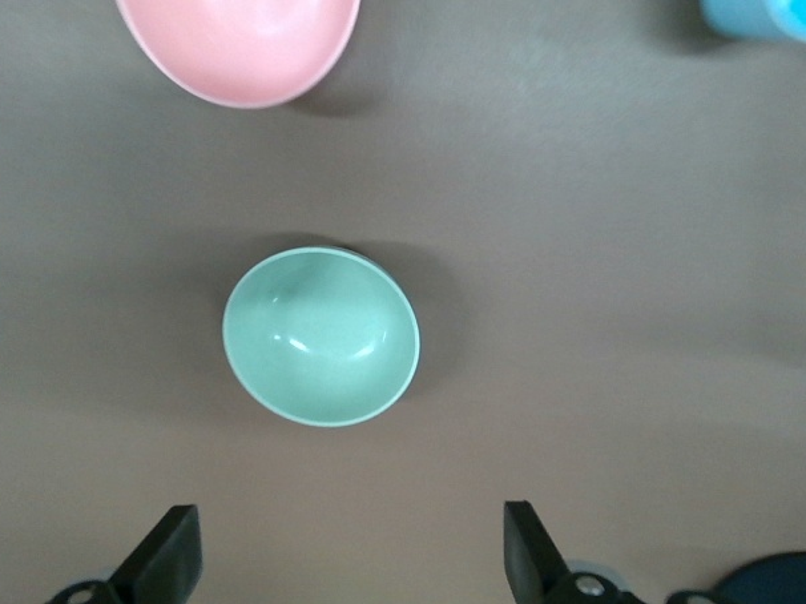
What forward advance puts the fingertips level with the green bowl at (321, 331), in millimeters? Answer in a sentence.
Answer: The green bowl is 246mm ahead.
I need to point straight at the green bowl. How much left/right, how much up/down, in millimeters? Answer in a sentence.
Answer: Slide 39mm to the left and 23mm up.
